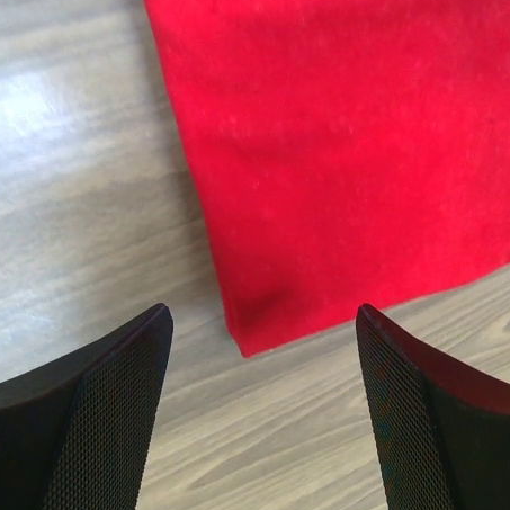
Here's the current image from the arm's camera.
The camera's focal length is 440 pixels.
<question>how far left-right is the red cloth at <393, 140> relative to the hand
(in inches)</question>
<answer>2 inches to the right</answer>
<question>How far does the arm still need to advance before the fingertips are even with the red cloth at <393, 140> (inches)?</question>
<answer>About 3 inches</answer>
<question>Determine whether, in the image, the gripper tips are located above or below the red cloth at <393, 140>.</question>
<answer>Below</answer>
